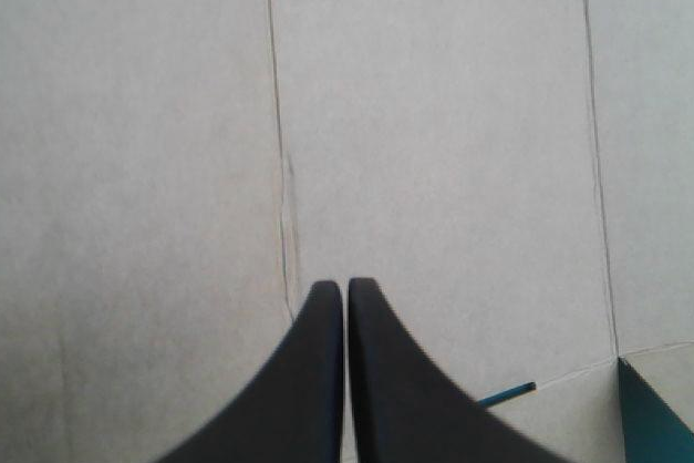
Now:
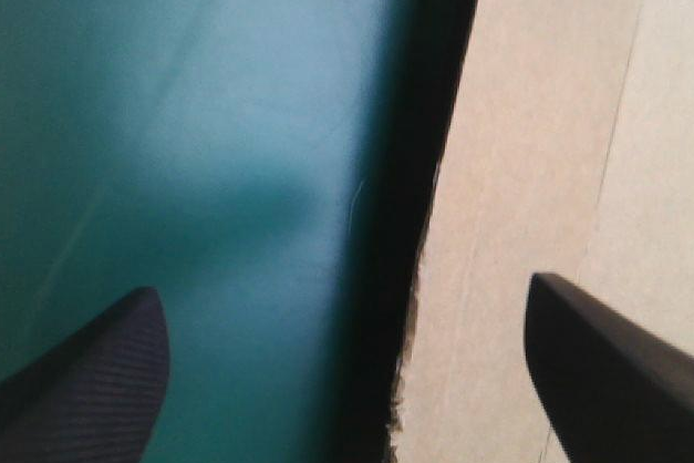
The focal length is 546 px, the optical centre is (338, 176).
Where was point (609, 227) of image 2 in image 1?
[305, 172]
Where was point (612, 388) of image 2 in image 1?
on the gripper
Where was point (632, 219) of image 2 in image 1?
[334, 158]
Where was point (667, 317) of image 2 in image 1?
[417, 256]
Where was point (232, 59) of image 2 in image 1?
out of view
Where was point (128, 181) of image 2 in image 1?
out of view
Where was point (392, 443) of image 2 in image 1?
out of view
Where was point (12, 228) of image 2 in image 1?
out of view
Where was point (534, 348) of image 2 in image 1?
on the gripper
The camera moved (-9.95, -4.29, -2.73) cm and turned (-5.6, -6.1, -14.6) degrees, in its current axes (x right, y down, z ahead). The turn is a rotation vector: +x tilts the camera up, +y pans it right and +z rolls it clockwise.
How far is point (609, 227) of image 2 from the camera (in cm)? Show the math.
Match in image 1: (305, 172)
Lens distortion: small
Without the rotation = (305, 172) rotated by (5.6, 6.1, 14.6) degrees = (371, 118)
Parallax in x = 371 - 609 = -238 px
Pixels from centre = 371 - 338 = 33 px
Depth = (focal length * move right - pixels from centre * move ahead) / parallax = (546 * (-9.95) - 33 * (-2.73)) / (-238) = (-5432.7 - (-90.09)) / (-238) = -5342.61 / (-238) = 22.4 cm
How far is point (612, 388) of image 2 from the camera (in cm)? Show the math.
Match in image 1: it moves with the camera, so can't triangulate
Depth by eye ~ 8.6 cm
